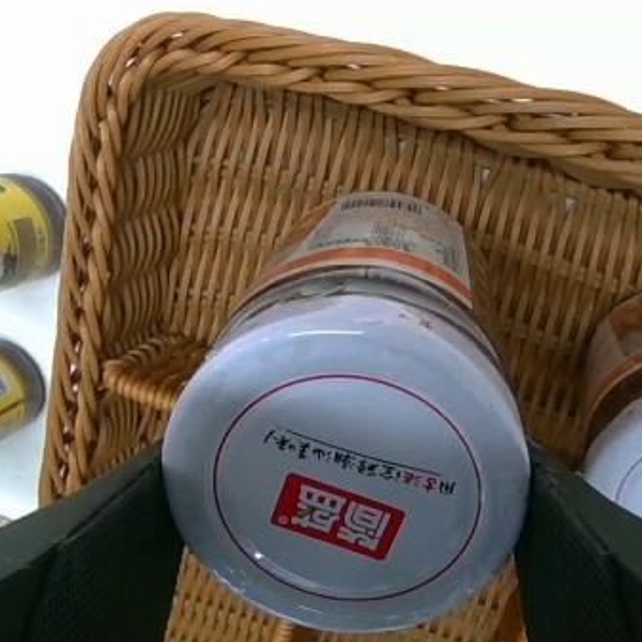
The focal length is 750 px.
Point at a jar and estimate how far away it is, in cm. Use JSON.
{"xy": [347, 471], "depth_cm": 12.3}
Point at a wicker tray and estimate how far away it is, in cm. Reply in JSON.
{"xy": [534, 128], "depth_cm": 20.6}
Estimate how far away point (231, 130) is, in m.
0.273
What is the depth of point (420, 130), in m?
0.260
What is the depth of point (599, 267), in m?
0.266
